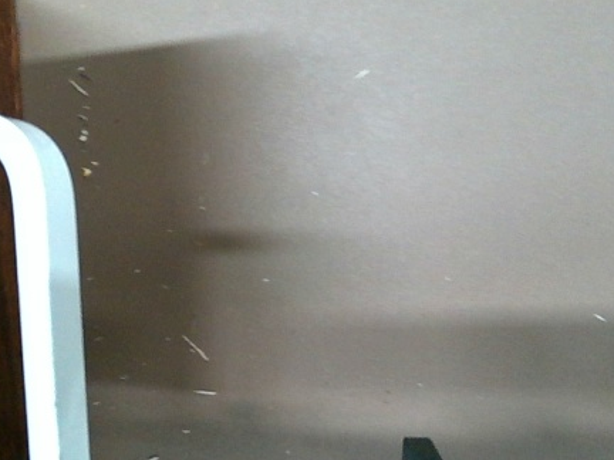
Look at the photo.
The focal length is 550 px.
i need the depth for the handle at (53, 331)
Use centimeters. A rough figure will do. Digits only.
11
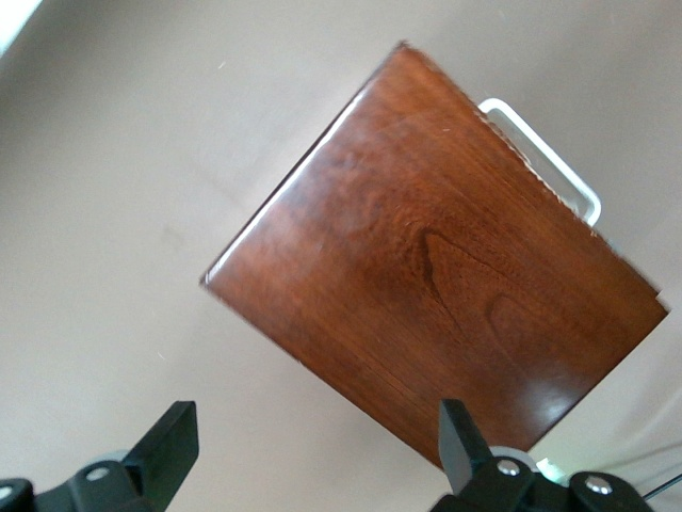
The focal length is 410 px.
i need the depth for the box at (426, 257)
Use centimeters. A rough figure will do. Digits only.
35
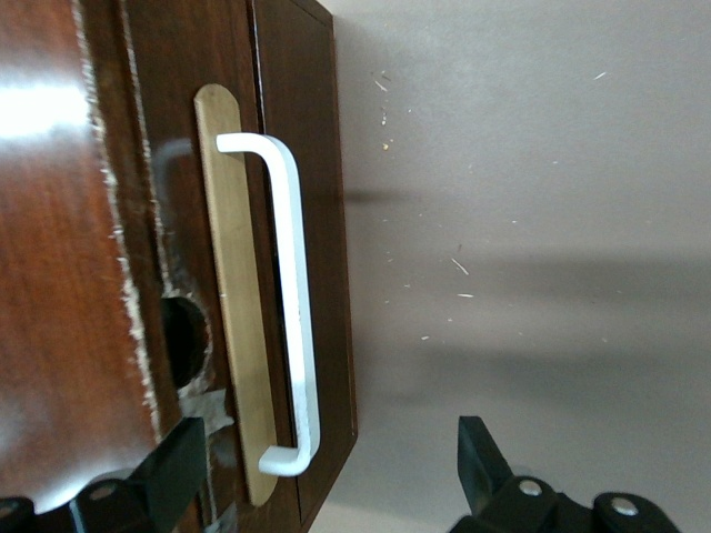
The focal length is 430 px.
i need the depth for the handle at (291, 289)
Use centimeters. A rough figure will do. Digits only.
18
